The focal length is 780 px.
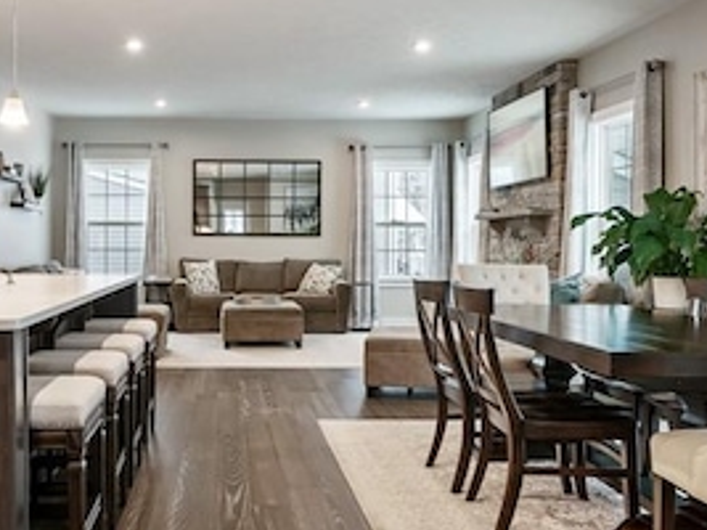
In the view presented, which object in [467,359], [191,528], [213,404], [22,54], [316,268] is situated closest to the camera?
[191,528]

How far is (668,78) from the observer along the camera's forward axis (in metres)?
5.74

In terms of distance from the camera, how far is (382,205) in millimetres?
10363

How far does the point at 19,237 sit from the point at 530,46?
527 cm

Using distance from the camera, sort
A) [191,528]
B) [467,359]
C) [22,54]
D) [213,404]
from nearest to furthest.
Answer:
[191,528], [467,359], [213,404], [22,54]

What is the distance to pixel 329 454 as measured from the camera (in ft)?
12.9

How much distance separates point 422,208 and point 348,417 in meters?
5.95

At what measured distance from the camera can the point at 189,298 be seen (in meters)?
8.80

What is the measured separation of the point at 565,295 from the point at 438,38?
2.19 metres

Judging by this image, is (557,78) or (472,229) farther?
(472,229)

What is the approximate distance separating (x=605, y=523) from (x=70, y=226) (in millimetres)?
7874

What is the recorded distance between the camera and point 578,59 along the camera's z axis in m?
7.12

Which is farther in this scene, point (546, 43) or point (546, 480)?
point (546, 43)

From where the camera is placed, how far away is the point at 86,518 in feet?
7.33

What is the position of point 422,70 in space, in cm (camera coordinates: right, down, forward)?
(59, -181, 736)

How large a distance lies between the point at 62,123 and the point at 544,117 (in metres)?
5.83

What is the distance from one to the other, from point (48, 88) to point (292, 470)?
18.5ft

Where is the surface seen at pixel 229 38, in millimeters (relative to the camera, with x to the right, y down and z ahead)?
(-997, -1779, 5980)

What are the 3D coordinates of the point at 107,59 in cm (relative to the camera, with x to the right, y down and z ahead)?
(-216, -180, 650)

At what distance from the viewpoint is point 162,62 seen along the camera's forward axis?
21.9 ft

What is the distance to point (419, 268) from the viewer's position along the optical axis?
10.5 m

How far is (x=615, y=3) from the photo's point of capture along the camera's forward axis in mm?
5489

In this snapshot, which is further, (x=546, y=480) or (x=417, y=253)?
(x=417, y=253)
